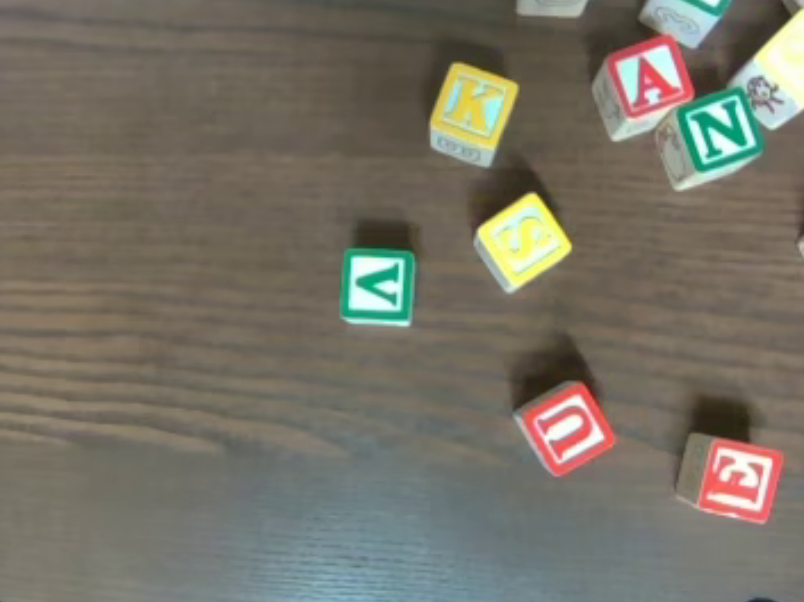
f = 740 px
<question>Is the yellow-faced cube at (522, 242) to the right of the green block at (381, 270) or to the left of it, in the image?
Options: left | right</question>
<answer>right</answer>
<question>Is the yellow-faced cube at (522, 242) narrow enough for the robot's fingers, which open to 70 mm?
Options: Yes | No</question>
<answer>Yes</answer>
